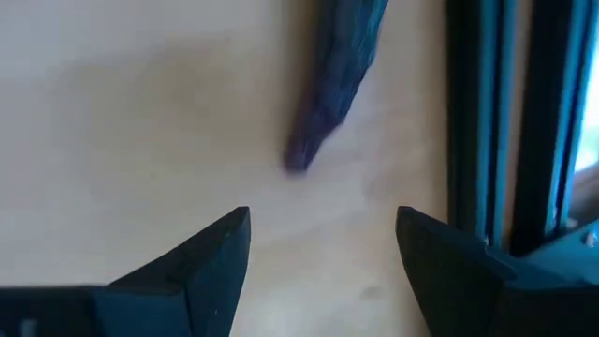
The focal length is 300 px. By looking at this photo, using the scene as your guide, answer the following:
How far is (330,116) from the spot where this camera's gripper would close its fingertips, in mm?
48

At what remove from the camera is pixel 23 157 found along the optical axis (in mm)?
108

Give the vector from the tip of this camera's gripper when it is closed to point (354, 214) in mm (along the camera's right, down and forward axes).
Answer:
(20, 7, 53)

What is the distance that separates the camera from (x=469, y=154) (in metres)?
0.16

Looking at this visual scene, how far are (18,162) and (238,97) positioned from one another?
0.272 ft

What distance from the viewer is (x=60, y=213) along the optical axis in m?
0.12

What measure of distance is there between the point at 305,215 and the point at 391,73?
8.0 cm

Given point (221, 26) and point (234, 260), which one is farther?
point (221, 26)

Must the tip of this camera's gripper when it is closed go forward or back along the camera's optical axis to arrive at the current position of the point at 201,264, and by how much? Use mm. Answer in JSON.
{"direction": "back", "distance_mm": 47}

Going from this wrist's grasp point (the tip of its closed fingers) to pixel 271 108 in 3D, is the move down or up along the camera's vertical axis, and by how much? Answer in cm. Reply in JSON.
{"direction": "up", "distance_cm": 4.4}

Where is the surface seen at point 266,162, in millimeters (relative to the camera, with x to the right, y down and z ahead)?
(-14, -2, 138)

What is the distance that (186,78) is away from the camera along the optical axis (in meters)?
0.12

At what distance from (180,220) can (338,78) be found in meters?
0.09

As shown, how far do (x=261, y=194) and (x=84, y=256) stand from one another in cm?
7.9

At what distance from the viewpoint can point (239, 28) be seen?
0.12m

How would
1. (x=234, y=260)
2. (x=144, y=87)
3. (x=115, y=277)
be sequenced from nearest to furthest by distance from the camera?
(x=234, y=260) < (x=144, y=87) < (x=115, y=277)

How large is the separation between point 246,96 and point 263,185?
4.1 centimetres

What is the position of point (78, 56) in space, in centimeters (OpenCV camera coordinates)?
(-7.6, -3.8, 10.3)

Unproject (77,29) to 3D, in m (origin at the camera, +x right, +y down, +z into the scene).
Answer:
(-0.074, -0.046, 0.101)

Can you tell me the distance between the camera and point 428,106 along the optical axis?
155 mm

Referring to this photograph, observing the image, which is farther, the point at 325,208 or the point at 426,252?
the point at 325,208

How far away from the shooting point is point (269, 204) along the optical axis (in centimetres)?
14.5

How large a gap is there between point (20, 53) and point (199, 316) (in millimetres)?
105

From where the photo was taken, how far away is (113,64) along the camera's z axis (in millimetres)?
107

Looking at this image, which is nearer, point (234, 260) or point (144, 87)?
point (234, 260)

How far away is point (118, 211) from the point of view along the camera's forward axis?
125mm

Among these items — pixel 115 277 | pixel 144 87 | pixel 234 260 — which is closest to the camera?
pixel 234 260
